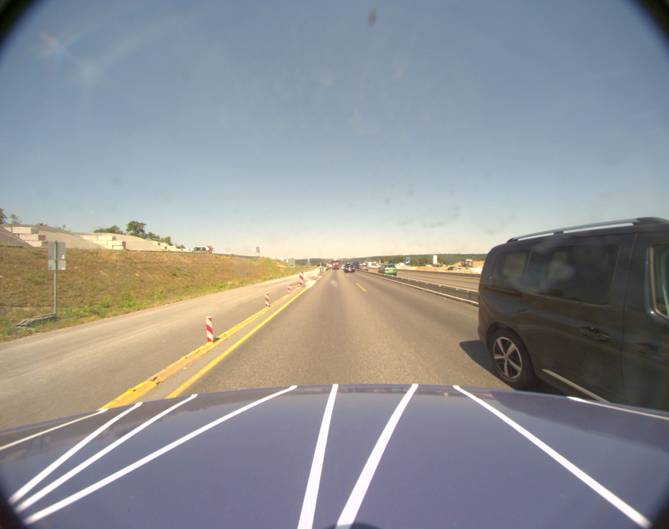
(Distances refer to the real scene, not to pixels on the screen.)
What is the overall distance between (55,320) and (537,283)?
13969 millimetres

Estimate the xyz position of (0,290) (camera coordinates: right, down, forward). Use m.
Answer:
(-12.64, 0.87, 8.85)

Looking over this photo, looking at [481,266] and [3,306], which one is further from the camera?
[3,306]

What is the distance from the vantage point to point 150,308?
34.9ft

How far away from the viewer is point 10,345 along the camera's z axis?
19.8 feet

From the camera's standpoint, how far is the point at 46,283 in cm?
1042

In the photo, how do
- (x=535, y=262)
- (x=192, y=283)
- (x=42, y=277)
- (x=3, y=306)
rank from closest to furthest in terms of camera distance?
(x=535, y=262), (x=3, y=306), (x=42, y=277), (x=192, y=283)

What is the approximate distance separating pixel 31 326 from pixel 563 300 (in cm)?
1235

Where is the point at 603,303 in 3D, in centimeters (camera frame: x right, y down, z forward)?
(326, 44, 286)

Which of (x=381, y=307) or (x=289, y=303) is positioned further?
(x=289, y=303)

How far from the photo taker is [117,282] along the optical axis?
44.3 feet

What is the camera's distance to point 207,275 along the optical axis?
74.9ft

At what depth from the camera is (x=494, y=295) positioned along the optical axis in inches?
122

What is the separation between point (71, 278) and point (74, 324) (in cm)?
596

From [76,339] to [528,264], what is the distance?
9662 millimetres

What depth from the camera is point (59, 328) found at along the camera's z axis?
7329 mm

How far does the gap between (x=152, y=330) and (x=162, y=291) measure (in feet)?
33.9

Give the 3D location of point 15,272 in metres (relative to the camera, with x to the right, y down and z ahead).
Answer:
(-13.59, 0.23, 9.98)

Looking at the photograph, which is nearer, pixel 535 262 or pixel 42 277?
pixel 535 262

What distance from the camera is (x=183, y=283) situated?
1837 centimetres

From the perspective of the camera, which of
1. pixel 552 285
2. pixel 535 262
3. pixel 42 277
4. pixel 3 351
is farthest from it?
pixel 42 277

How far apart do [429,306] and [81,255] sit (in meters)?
19.7

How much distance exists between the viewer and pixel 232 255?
37.0 m
